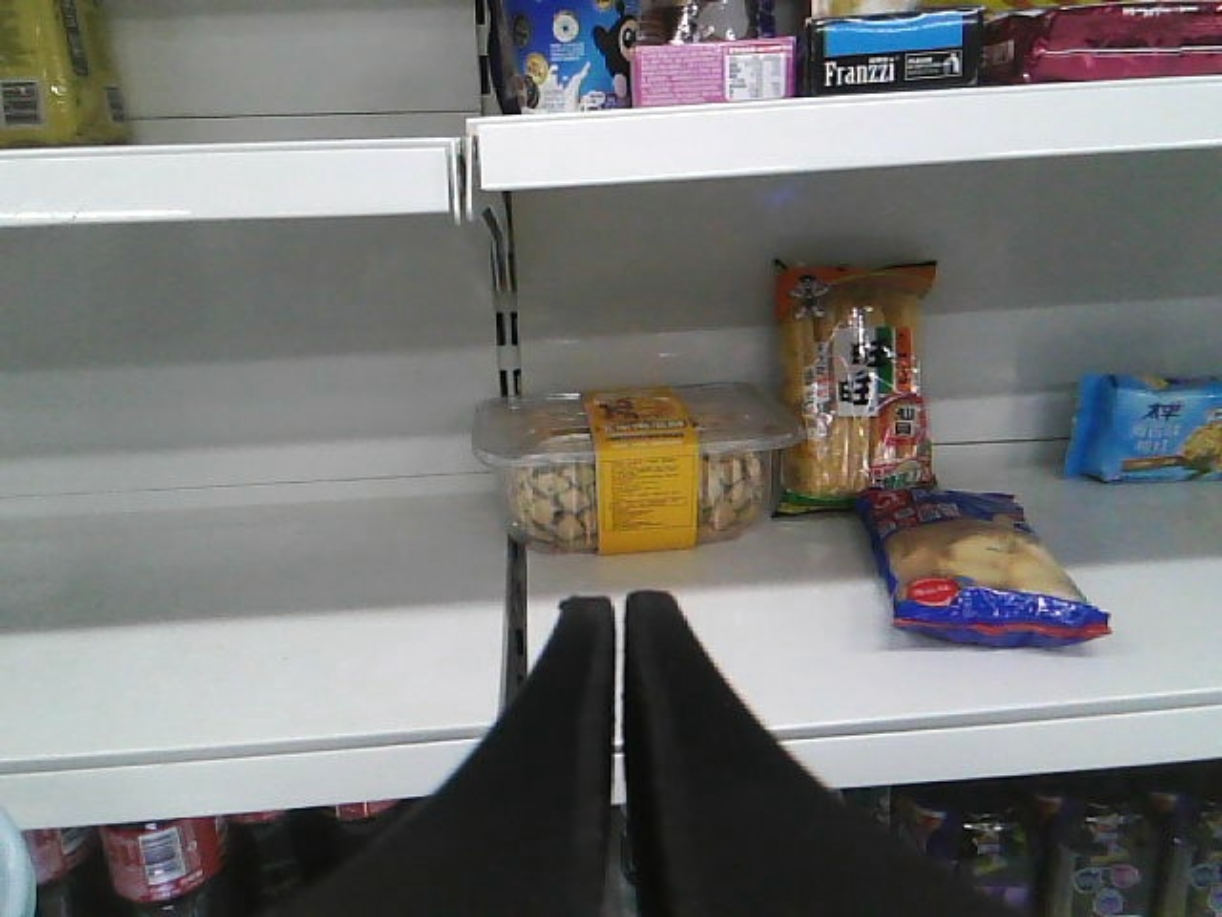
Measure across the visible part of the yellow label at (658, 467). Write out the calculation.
True size ≈ 7.0 cm
Endpoints: (597, 474), (698, 464)
Apparent size = √((698 - 597)² + (474 - 464)²) = 101 px
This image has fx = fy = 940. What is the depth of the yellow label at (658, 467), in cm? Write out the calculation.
Distance from the camera = focal length × true size / apparent size = 940 × 7.0 / 101 = 65.1 cm
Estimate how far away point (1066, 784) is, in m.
0.667
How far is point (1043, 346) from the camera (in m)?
0.815
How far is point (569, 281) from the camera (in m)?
0.769
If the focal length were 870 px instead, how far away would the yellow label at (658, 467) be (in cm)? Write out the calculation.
Distance from the camera = focal length × true size / apparent size = 870 × 7.0 / 101 = 60.3 cm
